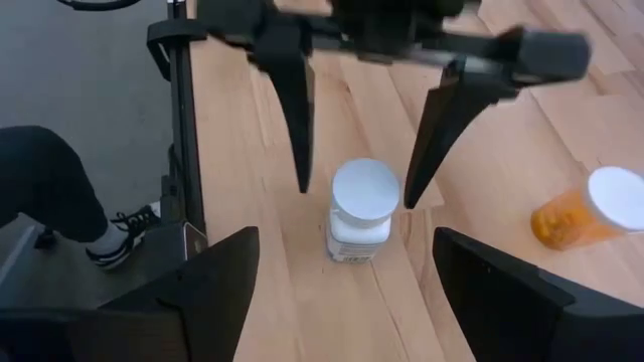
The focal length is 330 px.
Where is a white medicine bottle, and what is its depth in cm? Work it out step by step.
Pixel: (365, 187)
Edge pixels: (331, 207), (390, 214)
Apparent span = √((390 − 331)² + (214 − 207)²) = 59 px
Actual span ≈ 3.3 cm
Distance = focal length × actual span / apparent span = 330 × 3.3 / 59 = 18.5 cm
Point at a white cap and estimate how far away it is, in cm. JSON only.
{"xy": [616, 185], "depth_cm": 21.1}
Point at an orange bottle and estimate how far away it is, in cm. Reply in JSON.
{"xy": [594, 214], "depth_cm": 20.8}
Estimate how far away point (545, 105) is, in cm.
32.7
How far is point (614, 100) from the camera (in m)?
0.33
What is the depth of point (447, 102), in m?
0.16
